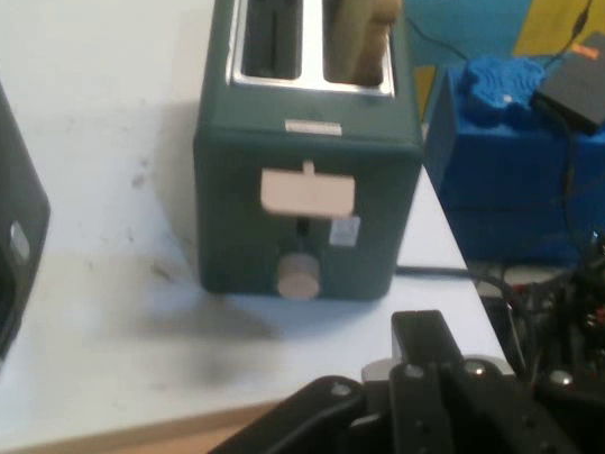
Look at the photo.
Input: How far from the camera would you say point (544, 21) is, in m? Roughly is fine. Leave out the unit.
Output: 1.29
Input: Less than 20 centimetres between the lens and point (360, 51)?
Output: Nope.
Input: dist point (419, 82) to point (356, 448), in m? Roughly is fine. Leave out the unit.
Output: 1.28
